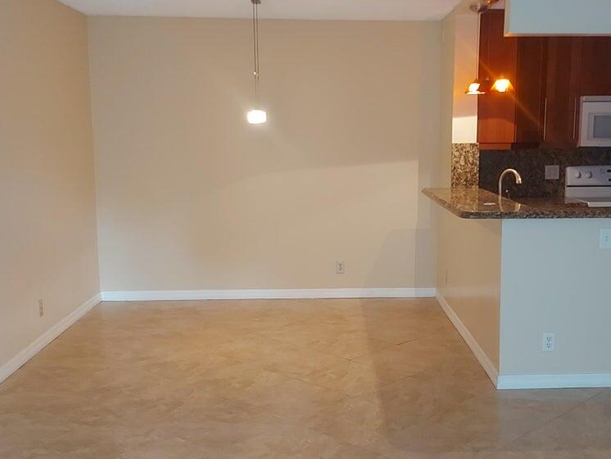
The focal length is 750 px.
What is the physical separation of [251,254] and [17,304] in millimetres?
2231

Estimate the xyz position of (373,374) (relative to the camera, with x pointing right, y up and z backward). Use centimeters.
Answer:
(43, -91, -469)

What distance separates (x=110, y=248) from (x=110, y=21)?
1926 millimetres

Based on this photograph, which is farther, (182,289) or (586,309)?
(182,289)

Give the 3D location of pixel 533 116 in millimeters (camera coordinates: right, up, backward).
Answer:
(1852, 914, -5981)

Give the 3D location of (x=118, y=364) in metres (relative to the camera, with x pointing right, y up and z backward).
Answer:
(-1.21, -0.88, -5.03)

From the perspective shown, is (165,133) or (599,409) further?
(165,133)

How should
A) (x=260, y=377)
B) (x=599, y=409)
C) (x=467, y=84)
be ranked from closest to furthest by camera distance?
1. (x=599, y=409)
2. (x=260, y=377)
3. (x=467, y=84)

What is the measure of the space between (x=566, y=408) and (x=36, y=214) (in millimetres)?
3676

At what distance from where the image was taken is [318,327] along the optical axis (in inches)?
229

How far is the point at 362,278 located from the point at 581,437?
331cm

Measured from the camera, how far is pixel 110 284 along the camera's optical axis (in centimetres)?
682

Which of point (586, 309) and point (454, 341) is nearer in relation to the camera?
point (586, 309)

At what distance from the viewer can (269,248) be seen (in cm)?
673

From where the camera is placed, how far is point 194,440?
3770mm

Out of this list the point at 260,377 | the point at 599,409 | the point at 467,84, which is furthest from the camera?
the point at 467,84

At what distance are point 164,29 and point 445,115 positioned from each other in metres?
2.48

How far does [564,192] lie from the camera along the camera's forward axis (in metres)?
6.36

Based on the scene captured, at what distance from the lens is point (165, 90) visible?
6557mm

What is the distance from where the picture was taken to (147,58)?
6509mm

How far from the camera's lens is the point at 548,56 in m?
5.90

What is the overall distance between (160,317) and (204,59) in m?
2.20

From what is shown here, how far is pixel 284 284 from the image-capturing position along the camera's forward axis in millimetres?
6784
